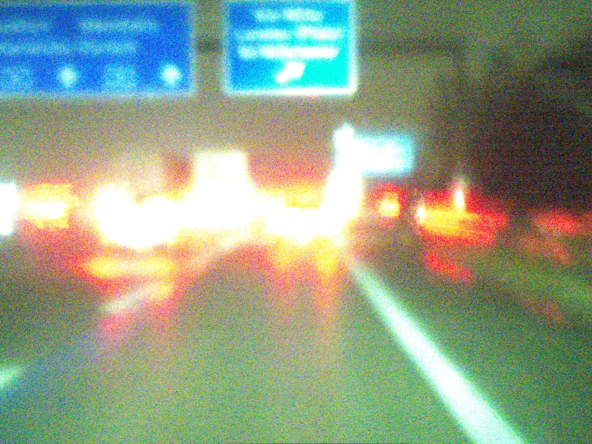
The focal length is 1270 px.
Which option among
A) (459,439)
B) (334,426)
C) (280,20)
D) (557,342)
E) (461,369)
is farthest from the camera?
(280,20)

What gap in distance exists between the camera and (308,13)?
45963 mm

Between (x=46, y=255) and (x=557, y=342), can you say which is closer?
(x=557, y=342)

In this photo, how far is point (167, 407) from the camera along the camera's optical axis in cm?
945

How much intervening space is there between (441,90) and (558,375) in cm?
3481

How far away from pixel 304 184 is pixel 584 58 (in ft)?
40.5

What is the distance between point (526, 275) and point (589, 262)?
349cm

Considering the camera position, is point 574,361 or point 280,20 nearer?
point 574,361

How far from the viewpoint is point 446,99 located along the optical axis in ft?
151

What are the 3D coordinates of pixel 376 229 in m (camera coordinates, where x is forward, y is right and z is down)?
(46.23, 2.94, 0.27)

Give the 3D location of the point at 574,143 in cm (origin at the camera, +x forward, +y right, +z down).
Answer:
(4144, 911, -256)

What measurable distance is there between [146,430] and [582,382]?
4.02 metres

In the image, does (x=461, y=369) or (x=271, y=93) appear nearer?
(x=461, y=369)

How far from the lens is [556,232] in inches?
1043

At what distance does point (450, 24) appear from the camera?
150 feet

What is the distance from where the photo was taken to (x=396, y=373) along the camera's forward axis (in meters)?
11.4

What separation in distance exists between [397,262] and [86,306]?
1142 centimetres

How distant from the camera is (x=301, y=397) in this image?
32.0 ft

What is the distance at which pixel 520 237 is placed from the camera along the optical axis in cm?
2832

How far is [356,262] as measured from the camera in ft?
152

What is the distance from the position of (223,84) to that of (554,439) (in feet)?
127

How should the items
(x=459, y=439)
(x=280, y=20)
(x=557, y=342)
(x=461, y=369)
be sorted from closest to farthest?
(x=459, y=439)
(x=461, y=369)
(x=557, y=342)
(x=280, y=20)

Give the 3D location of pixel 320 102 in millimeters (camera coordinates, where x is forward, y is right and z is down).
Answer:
(45996, 907, -4304)
